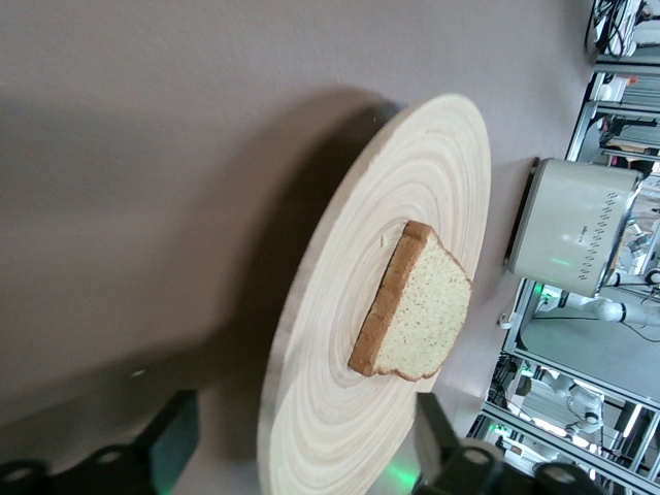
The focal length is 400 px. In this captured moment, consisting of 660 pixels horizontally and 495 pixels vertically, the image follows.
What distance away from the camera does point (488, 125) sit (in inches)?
17.97

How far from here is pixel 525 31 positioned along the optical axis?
1.537 ft

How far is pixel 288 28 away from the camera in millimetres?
167

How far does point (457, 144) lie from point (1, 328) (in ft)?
0.88

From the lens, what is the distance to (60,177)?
113mm

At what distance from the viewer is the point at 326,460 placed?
28.1 centimetres

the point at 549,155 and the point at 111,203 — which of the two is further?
the point at 549,155

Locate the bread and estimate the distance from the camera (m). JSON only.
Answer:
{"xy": [423, 309], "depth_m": 0.307}

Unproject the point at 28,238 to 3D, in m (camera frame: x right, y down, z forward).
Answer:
(-0.086, -0.004, 0.111)

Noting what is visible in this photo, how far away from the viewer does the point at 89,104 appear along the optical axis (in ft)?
0.37

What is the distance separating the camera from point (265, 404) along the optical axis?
0.528 feet

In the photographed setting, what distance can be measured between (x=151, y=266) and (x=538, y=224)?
80.5cm

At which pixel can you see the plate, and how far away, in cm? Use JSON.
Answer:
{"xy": [340, 413], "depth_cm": 28.9}

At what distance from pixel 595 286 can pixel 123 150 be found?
2.793 ft

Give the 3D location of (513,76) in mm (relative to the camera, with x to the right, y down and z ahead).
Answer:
(220, -214, 484)

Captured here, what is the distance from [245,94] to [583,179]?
76.4 cm

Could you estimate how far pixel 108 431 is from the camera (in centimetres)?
15.2

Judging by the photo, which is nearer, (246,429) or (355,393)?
(246,429)

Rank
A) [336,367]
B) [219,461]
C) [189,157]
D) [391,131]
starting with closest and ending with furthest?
[189,157], [391,131], [219,461], [336,367]
